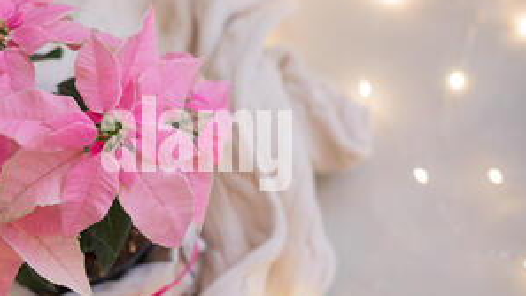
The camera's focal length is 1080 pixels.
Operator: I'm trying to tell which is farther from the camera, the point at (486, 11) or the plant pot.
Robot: The point at (486, 11).
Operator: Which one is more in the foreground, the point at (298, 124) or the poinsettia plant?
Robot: The poinsettia plant.
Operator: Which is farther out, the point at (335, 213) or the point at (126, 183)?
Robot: The point at (335, 213).
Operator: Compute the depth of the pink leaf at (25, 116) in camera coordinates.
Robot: Approximately 0.783 meters.
